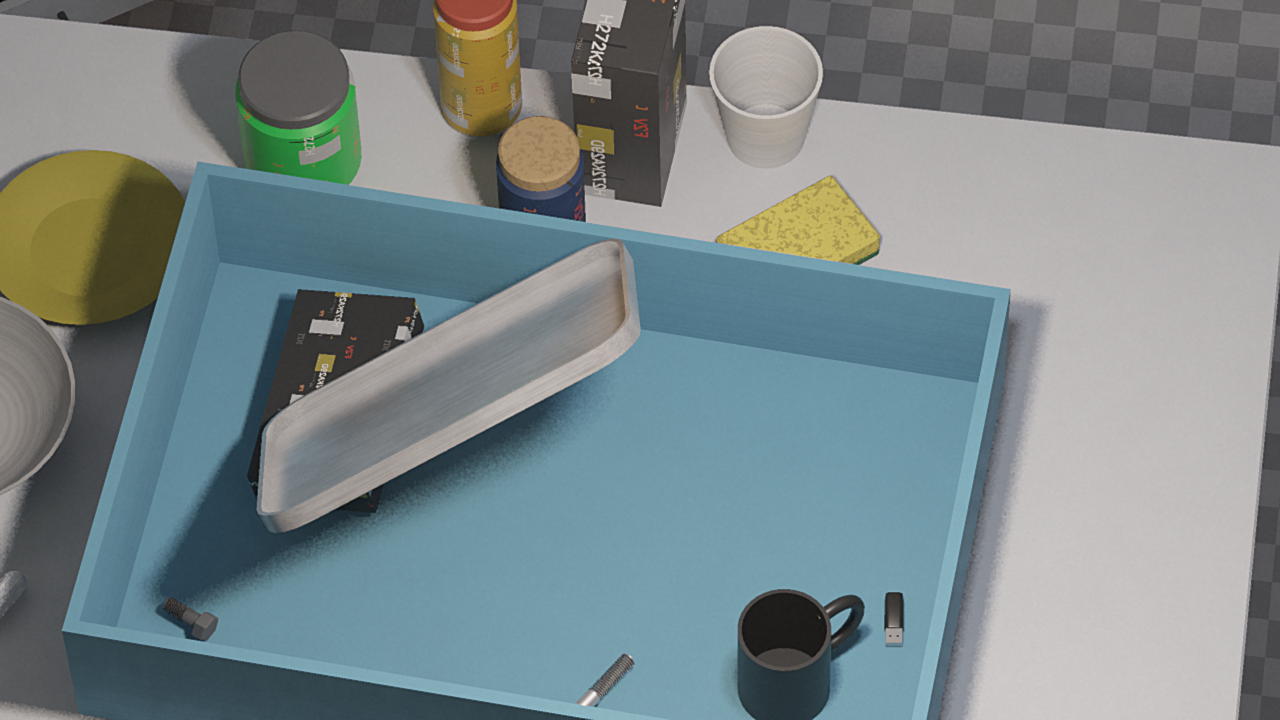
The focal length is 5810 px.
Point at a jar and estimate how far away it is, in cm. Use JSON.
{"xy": [299, 109], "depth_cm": 426.4}
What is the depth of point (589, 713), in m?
3.98
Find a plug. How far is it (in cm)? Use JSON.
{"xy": [893, 618], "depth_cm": 414.4}
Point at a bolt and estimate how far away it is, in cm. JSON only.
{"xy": [192, 618], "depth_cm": 414.6}
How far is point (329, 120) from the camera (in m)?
4.28
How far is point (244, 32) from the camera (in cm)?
547.4
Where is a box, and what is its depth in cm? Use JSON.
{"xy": [629, 96], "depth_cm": 423.3}
